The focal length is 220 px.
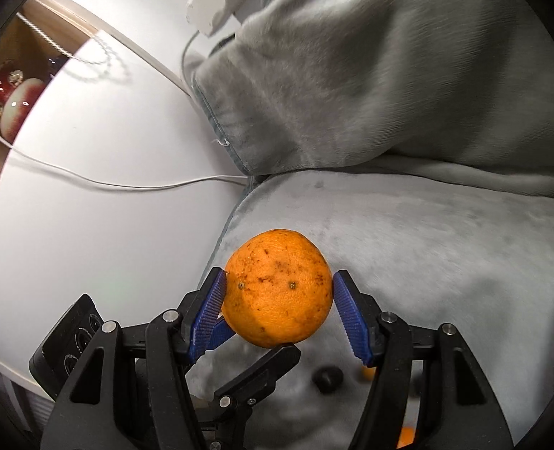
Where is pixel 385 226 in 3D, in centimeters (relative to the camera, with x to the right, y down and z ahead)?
(10.2, 0.2, 19.0)

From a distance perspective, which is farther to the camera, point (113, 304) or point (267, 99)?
point (113, 304)

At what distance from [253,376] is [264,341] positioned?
0.021 metres

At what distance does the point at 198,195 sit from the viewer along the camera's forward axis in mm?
325

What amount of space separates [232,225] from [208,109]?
0.590ft

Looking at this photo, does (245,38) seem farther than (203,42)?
No

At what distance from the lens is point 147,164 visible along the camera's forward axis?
26.2cm

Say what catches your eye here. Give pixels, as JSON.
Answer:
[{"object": "thin white cable", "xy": [132, 186]}]

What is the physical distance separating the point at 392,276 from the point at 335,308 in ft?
0.194

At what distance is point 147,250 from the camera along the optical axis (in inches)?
11.09

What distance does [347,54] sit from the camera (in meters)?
0.111

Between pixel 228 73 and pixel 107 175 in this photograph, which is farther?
pixel 107 175

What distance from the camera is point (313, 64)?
0.135 meters

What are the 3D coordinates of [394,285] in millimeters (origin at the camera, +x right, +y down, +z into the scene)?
(98, 52, 162)

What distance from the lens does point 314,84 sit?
15.8 centimetres

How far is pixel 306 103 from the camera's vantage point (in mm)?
185

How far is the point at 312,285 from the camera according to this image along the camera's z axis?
0.108 m

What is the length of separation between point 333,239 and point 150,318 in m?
0.302
